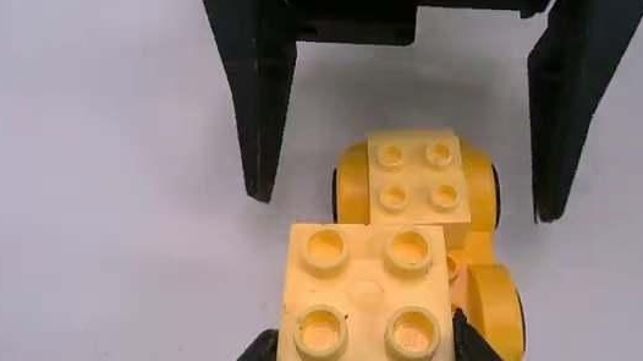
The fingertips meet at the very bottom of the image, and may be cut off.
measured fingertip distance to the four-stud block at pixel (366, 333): 10 millimeters
